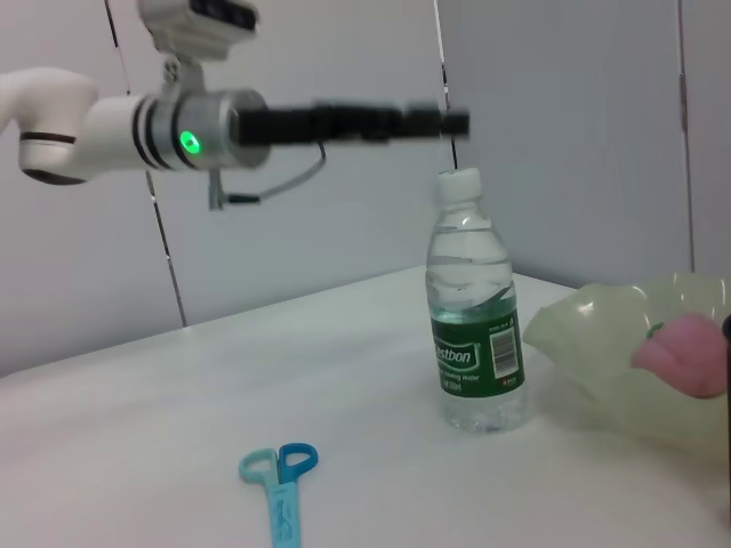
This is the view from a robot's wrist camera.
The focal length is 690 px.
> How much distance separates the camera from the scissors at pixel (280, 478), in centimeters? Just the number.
45.3
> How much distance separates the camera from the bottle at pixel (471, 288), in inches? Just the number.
17.7
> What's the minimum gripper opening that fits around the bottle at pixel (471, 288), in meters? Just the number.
0.057
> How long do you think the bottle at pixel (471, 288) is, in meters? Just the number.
0.177
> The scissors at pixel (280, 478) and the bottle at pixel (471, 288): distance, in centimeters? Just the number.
17.6
